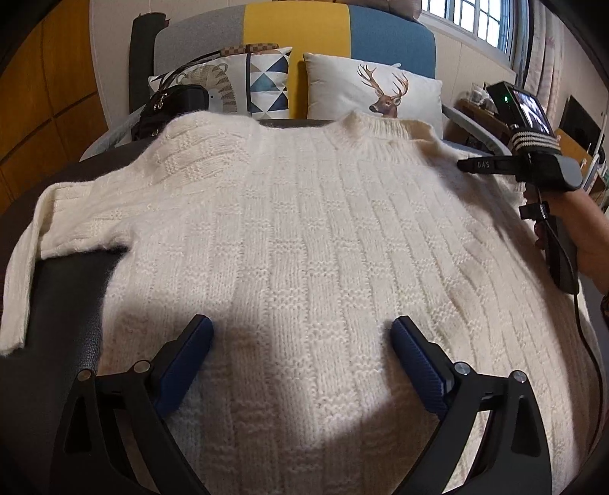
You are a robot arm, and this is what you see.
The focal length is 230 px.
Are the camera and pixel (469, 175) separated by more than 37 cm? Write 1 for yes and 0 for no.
0
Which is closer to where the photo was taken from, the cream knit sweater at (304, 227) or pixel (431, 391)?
Pixel (431, 391)
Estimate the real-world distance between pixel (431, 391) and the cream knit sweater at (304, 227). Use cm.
Roughly 12 cm
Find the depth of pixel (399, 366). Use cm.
Roughly 9 cm
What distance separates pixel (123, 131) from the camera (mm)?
Roughly 490 mm
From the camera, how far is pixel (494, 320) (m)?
Roughly 0.11 m
